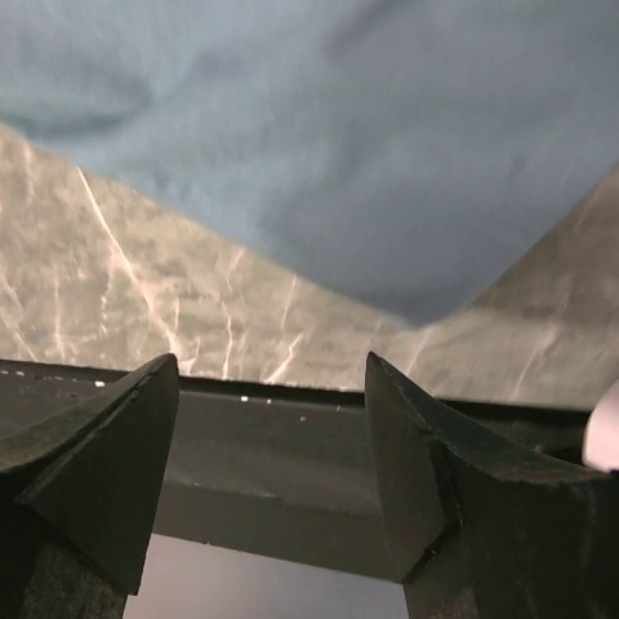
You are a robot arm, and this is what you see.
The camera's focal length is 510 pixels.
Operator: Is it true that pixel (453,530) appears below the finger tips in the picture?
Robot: yes
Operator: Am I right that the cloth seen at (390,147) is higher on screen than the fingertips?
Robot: yes
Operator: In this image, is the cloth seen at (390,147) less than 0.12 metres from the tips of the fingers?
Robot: yes
